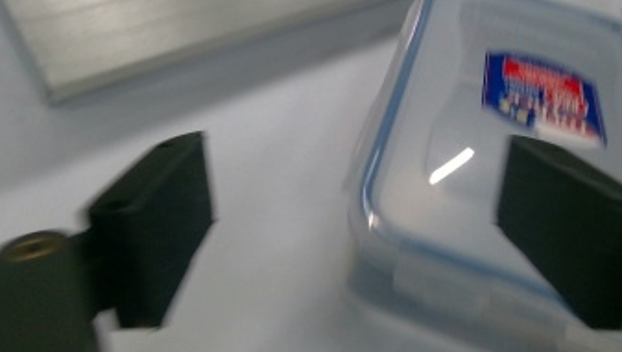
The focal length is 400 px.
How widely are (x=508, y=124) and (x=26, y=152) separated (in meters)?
0.228

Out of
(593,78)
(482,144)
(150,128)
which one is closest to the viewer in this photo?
(482,144)

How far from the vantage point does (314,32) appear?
0.966ft

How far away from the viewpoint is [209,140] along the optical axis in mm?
223

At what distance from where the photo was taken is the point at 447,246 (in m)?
0.126

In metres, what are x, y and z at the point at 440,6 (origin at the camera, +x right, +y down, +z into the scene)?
(0.068, -0.089, 0.204)

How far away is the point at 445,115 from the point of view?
15.8 cm

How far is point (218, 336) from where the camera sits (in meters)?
0.162

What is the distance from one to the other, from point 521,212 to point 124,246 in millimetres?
84

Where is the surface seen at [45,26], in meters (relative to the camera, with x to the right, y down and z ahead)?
(-0.160, -0.090, 0.243)

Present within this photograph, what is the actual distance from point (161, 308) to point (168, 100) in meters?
0.184

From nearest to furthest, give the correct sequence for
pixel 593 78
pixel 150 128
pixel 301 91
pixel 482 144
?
pixel 482 144 → pixel 593 78 → pixel 150 128 → pixel 301 91

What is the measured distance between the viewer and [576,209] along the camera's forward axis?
0.250 feet

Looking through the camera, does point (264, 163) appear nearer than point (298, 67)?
Yes

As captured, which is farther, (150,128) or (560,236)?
(150,128)

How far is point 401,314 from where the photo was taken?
0.176m

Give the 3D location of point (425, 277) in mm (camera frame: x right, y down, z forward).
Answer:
(37, 33, 128)

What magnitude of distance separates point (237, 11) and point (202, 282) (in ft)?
0.613

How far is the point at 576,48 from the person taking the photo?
0.637ft

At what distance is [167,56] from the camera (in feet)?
0.797

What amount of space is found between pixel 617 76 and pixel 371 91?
13.3 cm

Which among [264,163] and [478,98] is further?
[264,163]
